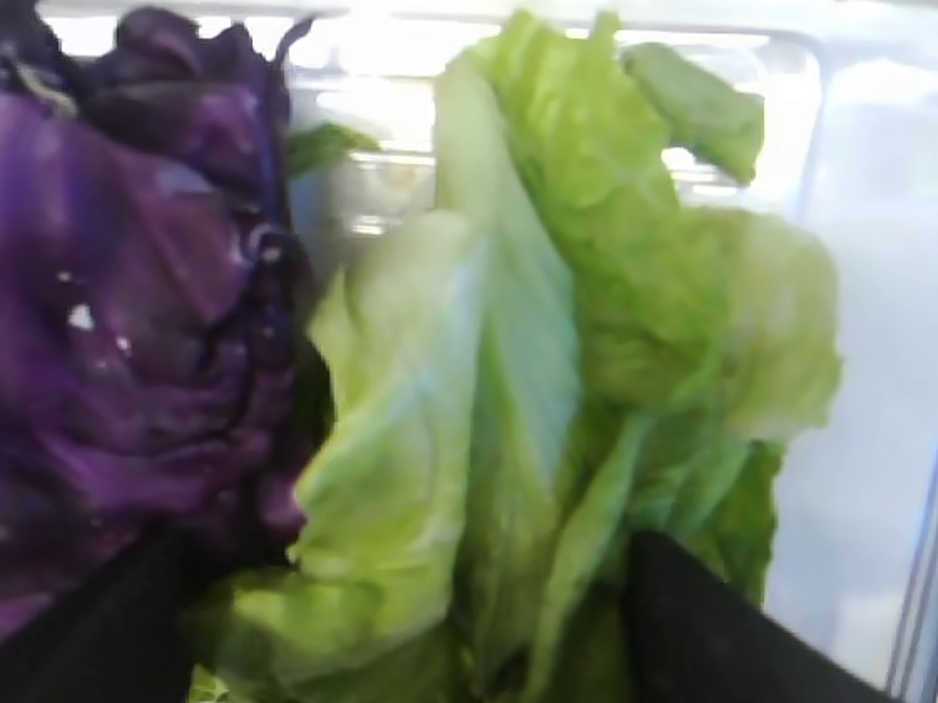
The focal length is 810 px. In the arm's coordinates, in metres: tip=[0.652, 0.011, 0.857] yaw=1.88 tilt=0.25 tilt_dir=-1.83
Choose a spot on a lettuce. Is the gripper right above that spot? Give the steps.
Lettuce: at (537, 427)
Where the gripper would land: (406, 595)
Gap right in the picture ≈ 0.018 m
Gap up in the picture ≈ 0.030 m
Picture right, in the arm's axes = (cos(yaw), sin(yaw)) = (cos(1.88), sin(1.88)) = (-0.304, 0.953)
Picture up, in the arm's axes = (-sin(yaw), cos(yaw)) = (-0.953, -0.304)
Move = gap right × picture right + gap up × picture up = 0.018 × (-0.304, 0.953) + 0.030 × (-0.953, -0.304) = (-0.034, 0.008) m
Target = tip + move = (0.652, 0.011) + (-0.034, 0.008) = (0.618, 0.019) m
Distance to move = √((-0.034)² + 0.008²) = 0.035 m
Lined up (within 0.02 m)? 0.035 ≥ 0.02, so no
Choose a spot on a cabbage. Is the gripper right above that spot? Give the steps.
Cabbage: at (54, 328)
Where the gripper would land: (406, 595)
Gap right in the picture ≈ -0.037 m
Gap up in the picture ≈ 0.042 m
Picture right, in the arm's axes = (cos(yaw), sin(yaw)) = (cos(1.88), sin(1.88)) = (-0.304, 0.953)
Picture up, in the arm's axes = (-sin(yaw), cos(yaw)) = (-0.953, -0.304)
Move = gap right × picture right + gap up × picture up = -0.037 × (-0.304, 0.953) + 0.042 × (-0.953, -0.304) = (-0.029, -0.048) m
Target = tip + move = (0.652, 0.011) + (-0.029, -0.048) = (0.623, -0.037) m
Distance to move = √((-0.029)² + (-0.048)²) = 0.056 m
Lined up (within 0.02 m)? 0.056 ≥ 0.02, so no
